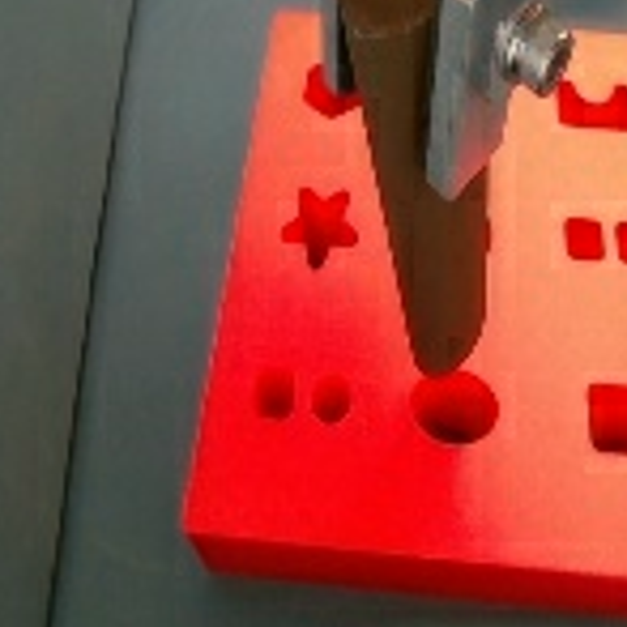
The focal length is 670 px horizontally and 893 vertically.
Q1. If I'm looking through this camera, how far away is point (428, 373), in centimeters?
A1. 24.6 centimeters

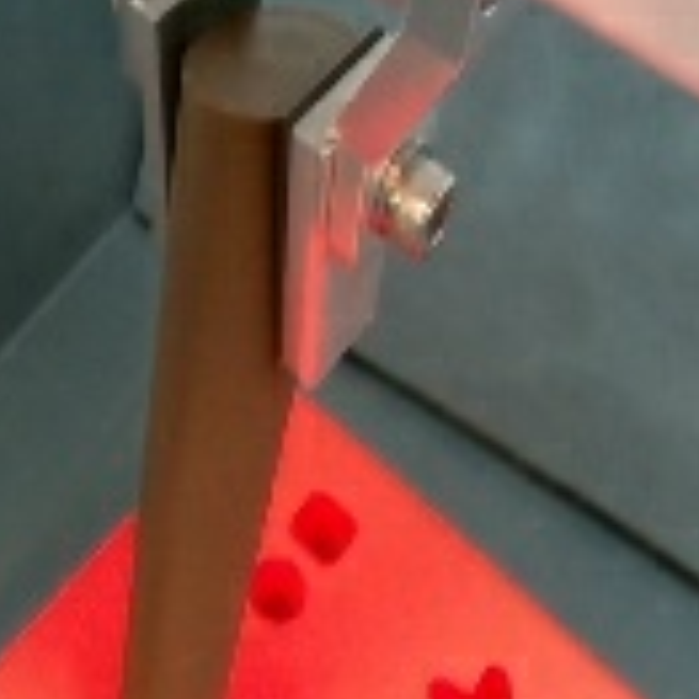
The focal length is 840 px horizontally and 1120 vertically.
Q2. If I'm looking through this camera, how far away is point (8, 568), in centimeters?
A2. 29.0 centimeters

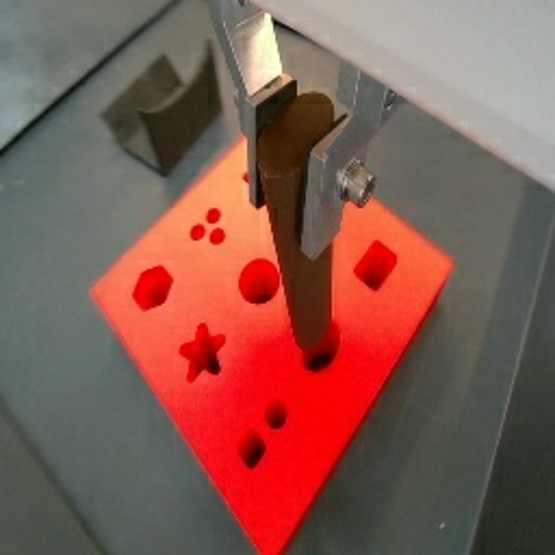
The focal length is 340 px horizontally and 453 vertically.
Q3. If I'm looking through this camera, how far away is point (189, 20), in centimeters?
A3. 58.9 centimeters

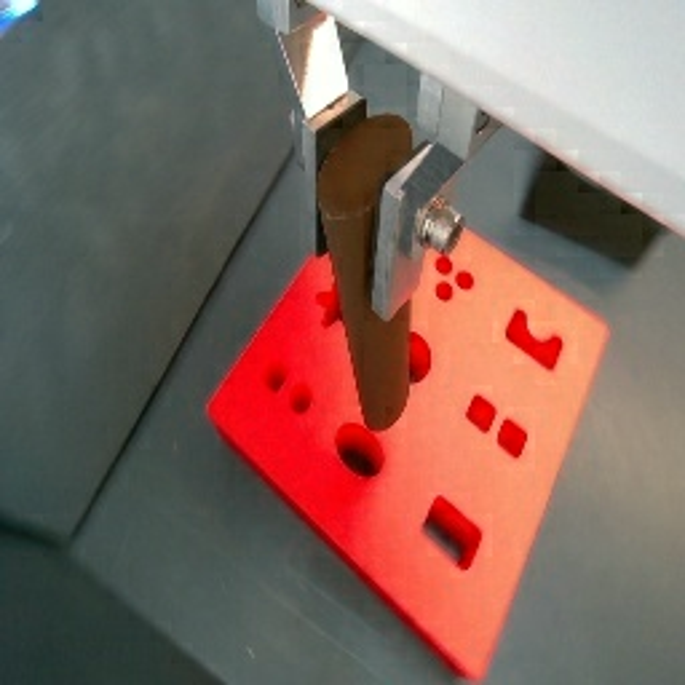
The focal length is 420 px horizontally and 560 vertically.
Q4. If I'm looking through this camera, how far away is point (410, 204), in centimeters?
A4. 10.7 centimeters

